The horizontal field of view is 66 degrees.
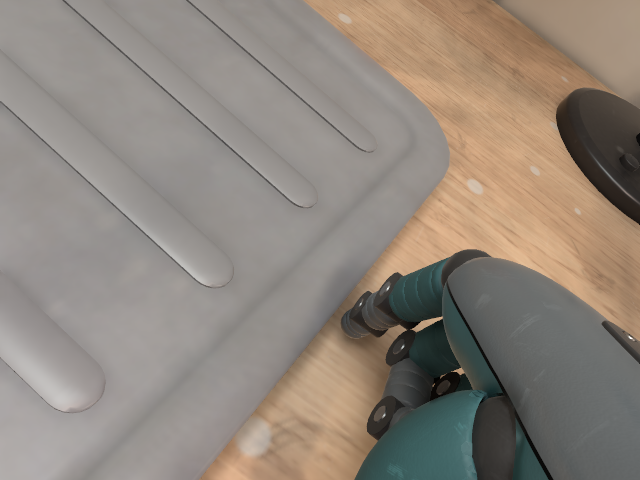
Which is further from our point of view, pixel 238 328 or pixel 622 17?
pixel 622 17

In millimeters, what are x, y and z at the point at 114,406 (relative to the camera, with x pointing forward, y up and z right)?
(158, -54, -66)

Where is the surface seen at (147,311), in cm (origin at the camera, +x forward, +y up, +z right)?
(17.9, -2.6, -6.3)

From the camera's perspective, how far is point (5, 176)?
0.184 metres

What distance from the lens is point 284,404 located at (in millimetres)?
201

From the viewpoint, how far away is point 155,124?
22.7 cm

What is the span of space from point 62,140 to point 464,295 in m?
0.170

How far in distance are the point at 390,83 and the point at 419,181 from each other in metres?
0.082

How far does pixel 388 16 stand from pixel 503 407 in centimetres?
39.9

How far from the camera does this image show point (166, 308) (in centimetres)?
18.2

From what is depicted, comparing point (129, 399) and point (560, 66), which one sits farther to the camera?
point (560, 66)

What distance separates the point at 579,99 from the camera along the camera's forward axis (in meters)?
0.448

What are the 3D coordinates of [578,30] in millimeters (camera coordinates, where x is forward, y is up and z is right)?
(528, 225, 278)

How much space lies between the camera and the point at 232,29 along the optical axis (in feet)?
0.936

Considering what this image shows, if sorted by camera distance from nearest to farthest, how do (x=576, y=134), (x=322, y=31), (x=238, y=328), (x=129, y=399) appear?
(x=129, y=399) → (x=238, y=328) → (x=322, y=31) → (x=576, y=134)

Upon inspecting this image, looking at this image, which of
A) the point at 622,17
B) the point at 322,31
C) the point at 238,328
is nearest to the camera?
the point at 238,328

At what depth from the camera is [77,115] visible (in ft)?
0.696

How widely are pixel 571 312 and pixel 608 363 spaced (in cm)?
1.8

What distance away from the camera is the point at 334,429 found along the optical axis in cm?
20.4

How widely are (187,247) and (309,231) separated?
0.059 meters

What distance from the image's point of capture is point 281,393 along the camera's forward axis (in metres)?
0.203

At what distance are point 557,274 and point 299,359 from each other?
20.0 cm
